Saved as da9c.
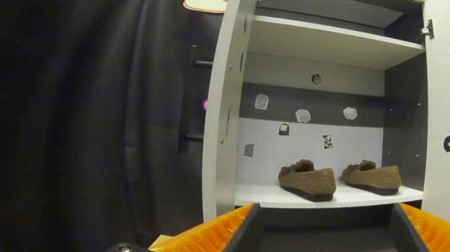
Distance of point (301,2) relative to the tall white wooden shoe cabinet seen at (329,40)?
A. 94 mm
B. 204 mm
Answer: B. 204 mm
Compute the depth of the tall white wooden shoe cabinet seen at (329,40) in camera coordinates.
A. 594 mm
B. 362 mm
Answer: A. 594 mm
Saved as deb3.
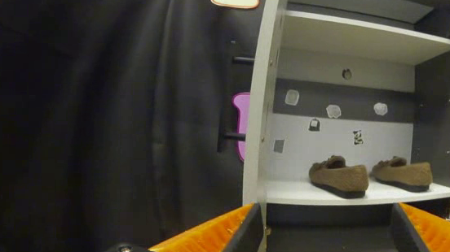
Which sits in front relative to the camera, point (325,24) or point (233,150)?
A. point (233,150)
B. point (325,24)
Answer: B. point (325,24)
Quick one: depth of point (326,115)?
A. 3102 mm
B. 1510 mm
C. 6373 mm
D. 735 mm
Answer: D. 735 mm
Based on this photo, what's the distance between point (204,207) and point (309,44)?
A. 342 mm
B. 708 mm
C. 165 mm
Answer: B. 708 mm
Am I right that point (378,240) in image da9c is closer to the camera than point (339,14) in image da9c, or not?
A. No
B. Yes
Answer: B. Yes
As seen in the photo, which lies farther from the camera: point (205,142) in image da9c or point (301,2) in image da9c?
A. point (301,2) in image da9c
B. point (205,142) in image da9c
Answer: A. point (301,2) in image da9c
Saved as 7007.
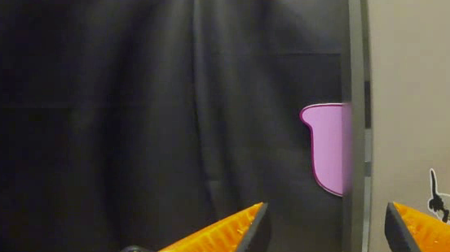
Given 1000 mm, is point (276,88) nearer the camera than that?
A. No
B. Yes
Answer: B. Yes
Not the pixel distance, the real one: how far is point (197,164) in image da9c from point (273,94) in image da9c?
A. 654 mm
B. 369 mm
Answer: B. 369 mm
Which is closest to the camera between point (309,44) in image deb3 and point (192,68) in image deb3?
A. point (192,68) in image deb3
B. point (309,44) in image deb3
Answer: B. point (309,44) in image deb3
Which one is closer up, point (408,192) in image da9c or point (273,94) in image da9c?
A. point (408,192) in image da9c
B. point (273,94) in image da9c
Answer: A. point (408,192) in image da9c
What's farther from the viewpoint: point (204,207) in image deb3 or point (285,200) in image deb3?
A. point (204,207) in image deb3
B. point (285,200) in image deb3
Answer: A. point (204,207) in image deb3
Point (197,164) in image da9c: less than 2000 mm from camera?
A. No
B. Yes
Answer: B. Yes
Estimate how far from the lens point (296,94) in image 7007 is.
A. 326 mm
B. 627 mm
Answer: B. 627 mm
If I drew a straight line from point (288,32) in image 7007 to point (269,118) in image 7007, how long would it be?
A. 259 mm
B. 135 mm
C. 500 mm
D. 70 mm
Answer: A. 259 mm
